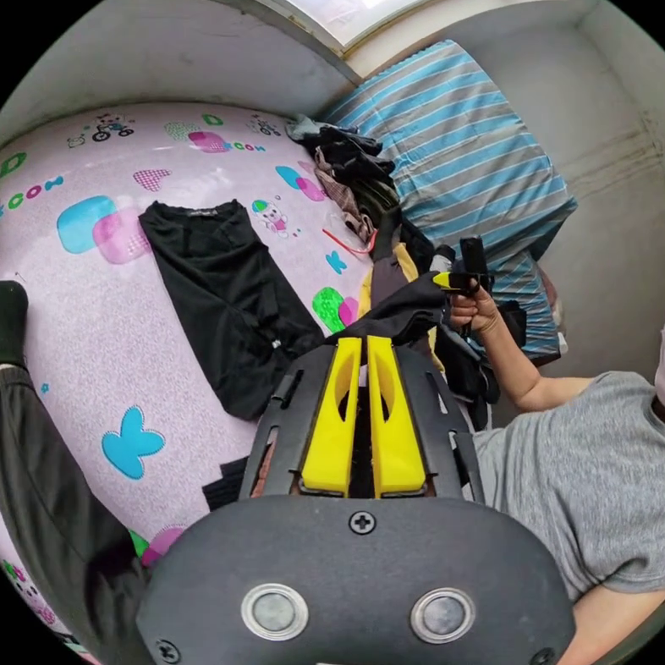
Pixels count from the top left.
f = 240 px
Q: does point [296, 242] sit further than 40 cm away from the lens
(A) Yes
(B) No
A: (A) Yes
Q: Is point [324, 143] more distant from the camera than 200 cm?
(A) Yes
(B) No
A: (B) No
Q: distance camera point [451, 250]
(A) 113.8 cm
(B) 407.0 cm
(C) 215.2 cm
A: (A) 113.8 cm
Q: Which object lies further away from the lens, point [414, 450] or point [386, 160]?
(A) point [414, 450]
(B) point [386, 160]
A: (B) point [386, 160]
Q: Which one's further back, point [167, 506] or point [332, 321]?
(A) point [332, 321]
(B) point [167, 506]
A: (A) point [332, 321]
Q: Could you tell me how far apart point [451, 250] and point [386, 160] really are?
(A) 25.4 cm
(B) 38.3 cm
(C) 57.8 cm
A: (C) 57.8 cm
